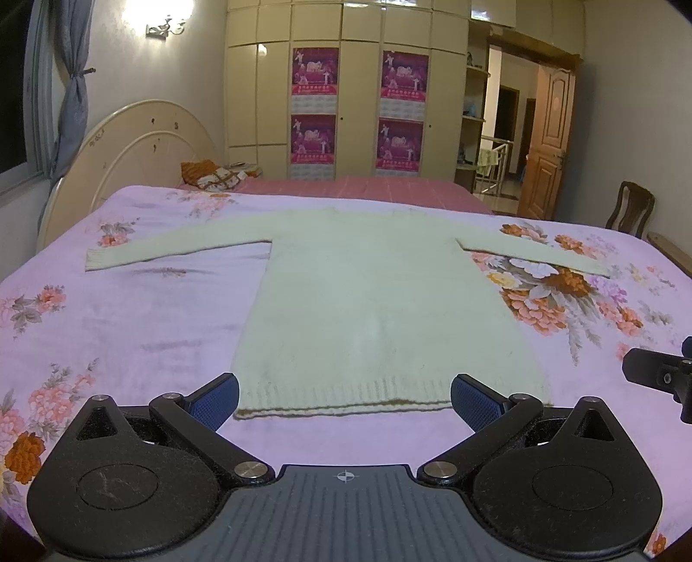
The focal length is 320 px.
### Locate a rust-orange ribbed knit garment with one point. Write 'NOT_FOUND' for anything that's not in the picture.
NOT_FOUND

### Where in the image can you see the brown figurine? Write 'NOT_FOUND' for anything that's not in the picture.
NOT_FOUND

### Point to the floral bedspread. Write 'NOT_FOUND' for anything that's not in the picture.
(x=129, y=328)

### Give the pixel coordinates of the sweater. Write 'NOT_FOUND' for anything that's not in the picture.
(x=380, y=311)

